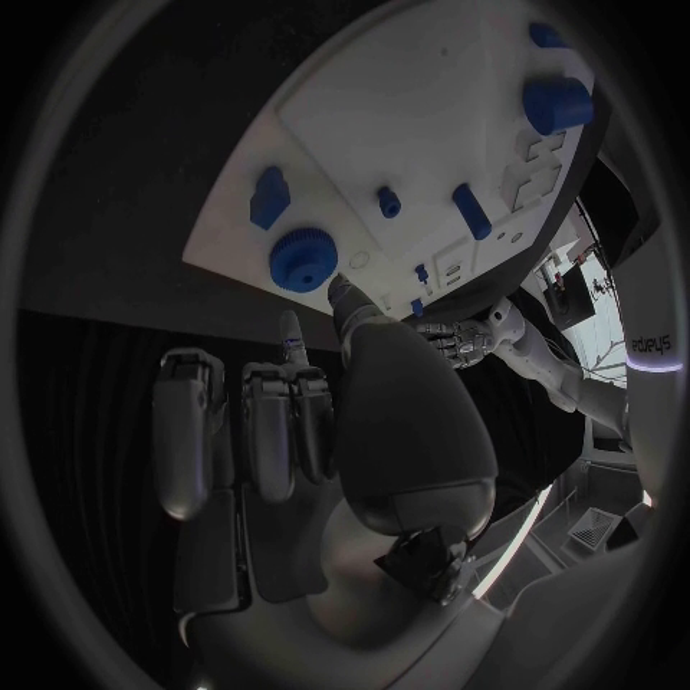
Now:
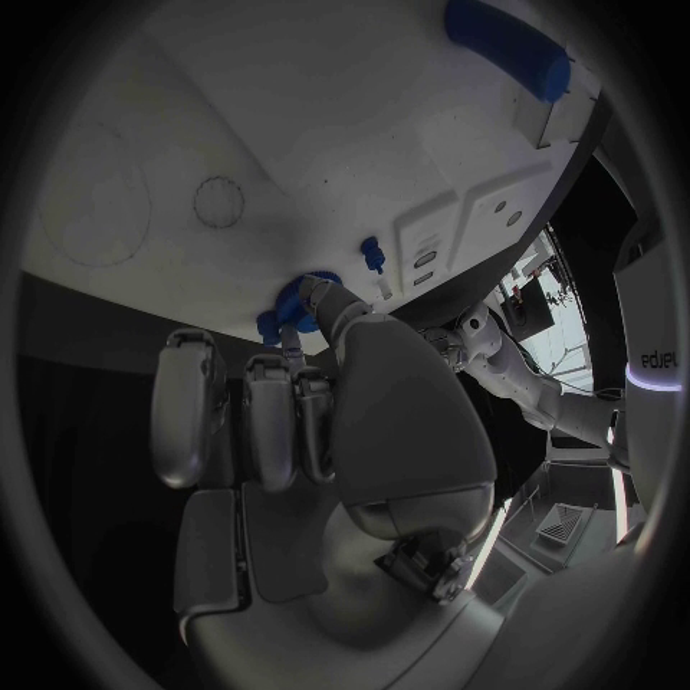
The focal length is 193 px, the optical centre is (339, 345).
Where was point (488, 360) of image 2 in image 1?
[513, 344]
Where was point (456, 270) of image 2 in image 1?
[476, 274]
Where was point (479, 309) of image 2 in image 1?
[501, 304]
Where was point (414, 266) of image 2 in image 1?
[446, 275]
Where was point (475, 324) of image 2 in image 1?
[498, 316]
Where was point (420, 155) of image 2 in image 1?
[445, 228]
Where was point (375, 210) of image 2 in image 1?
[423, 253]
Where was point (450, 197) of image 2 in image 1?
[464, 239]
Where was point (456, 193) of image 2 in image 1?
[468, 235]
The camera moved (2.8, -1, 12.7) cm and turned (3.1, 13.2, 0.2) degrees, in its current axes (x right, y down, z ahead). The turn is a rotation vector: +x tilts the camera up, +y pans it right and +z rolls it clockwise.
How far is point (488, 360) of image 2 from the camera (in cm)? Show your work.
Match in image 1: (513, 344)
Lens distortion: too large to triangulate
Estimated depth: about 33.6 cm
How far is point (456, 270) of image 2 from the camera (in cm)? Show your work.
Match in image 1: (476, 274)
Lens distortion: too large to triangulate
Estimated depth: about 23.5 cm
